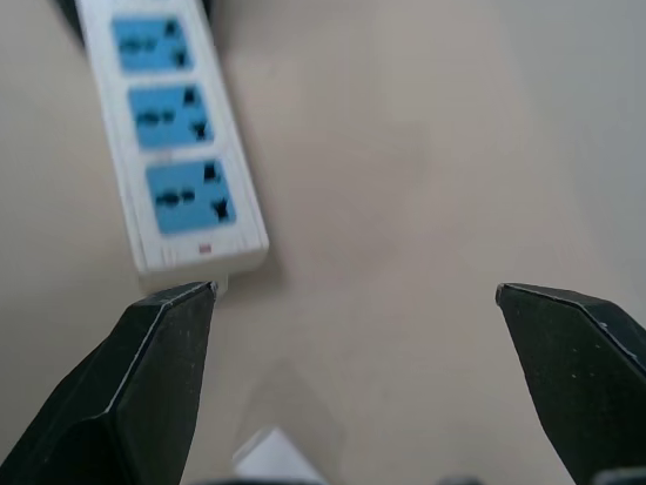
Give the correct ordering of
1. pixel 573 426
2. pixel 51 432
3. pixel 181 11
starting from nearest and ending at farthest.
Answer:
1. pixel 51 432
2. pixel 573 426
3. pixel 181 11

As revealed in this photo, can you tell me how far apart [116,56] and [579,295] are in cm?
21.1

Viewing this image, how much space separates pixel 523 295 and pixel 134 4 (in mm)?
223

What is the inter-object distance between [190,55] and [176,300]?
17.7 cm

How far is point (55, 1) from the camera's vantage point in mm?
241

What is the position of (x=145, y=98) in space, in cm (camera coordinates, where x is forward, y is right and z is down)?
(20.6, -7.9, -6.4)

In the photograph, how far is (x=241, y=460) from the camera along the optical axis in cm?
18.3

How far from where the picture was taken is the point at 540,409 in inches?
3.43

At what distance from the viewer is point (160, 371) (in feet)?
0.230

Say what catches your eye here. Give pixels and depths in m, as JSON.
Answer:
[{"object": "charger", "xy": [275, 457], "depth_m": 0.176}]

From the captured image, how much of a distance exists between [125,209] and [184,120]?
51 mm

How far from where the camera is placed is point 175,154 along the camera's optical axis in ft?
0.658

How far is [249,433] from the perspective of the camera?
0.633ft

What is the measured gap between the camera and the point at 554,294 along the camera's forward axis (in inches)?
3.32

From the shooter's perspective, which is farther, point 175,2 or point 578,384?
point 175,2

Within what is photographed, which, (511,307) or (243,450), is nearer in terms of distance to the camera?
(511,307)

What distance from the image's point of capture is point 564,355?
0.079 meters

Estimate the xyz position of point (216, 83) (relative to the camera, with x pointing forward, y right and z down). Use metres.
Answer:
(0.221, -0.050, -0.075)
